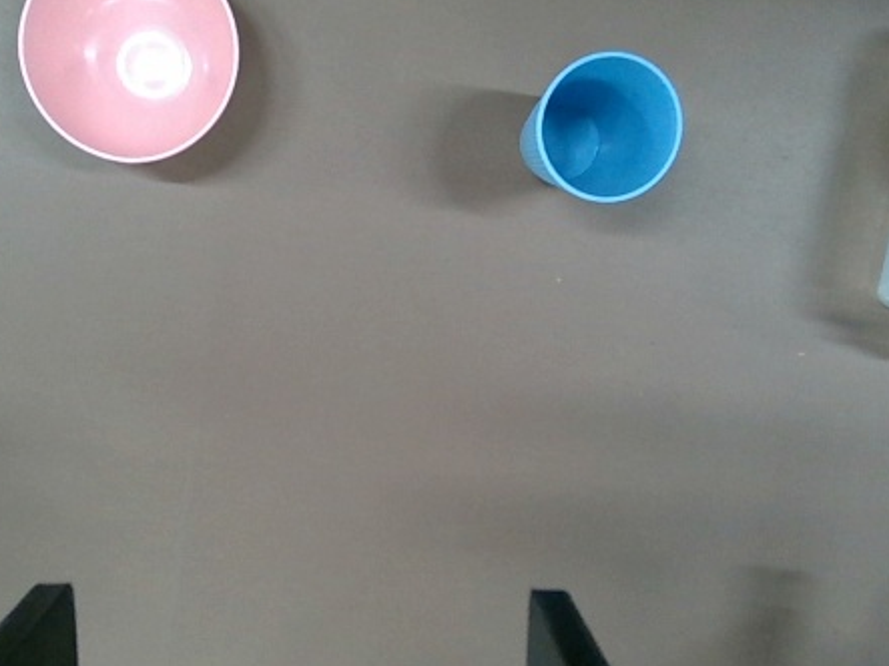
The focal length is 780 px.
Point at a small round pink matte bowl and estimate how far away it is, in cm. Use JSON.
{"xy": [129, 41], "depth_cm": 51.5}
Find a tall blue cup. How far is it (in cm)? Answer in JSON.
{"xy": [603, 131], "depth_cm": 53.1}
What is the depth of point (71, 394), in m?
0.563
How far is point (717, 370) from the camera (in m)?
0.571
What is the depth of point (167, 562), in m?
0.585
